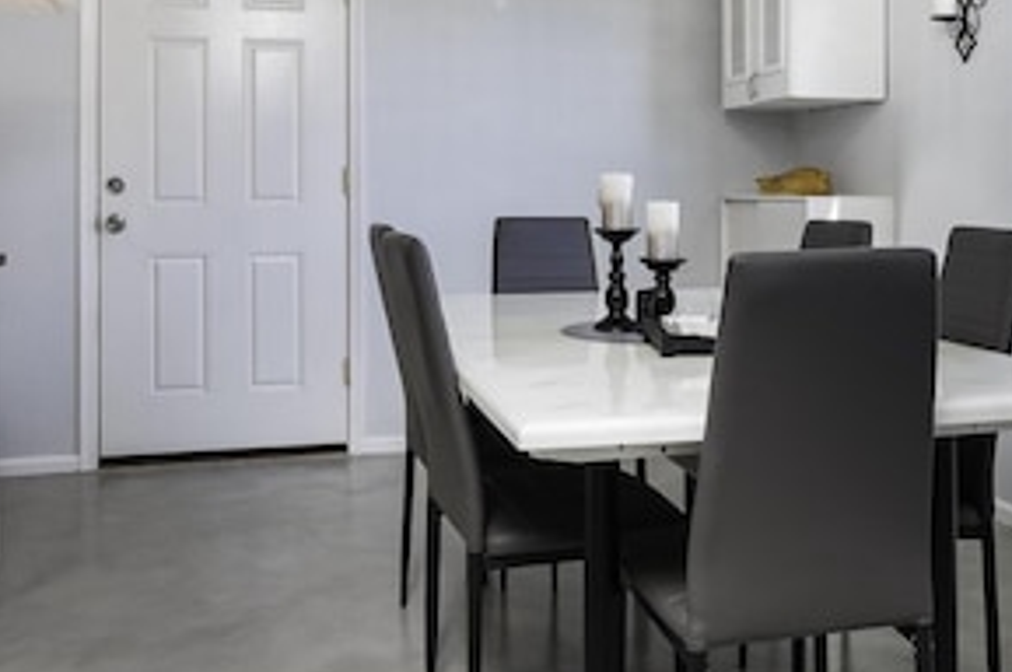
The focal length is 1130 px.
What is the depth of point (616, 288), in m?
2.551
